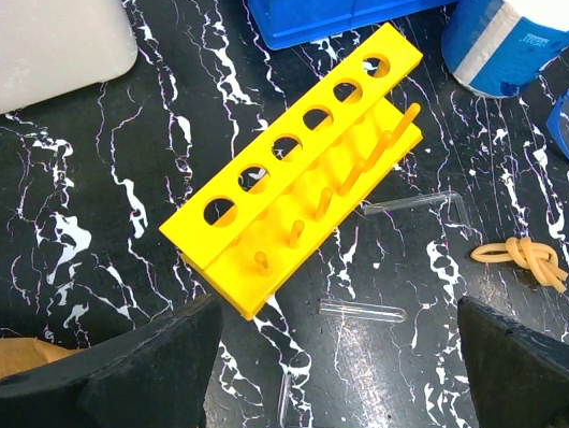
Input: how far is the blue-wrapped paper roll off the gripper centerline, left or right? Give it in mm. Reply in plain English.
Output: Estimate: 137mm to the right.
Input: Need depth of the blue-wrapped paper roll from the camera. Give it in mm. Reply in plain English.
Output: Depth: 350mm.
